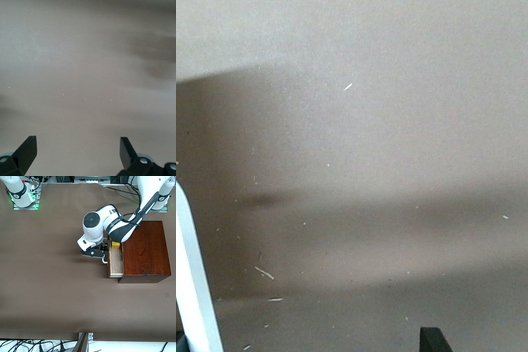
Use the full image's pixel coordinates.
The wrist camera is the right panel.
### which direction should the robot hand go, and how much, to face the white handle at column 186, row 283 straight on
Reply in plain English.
Depth aside, aligning with the white handle at column 186, row 283 needs a move of 0.043 meters left and 0.033 meters up.

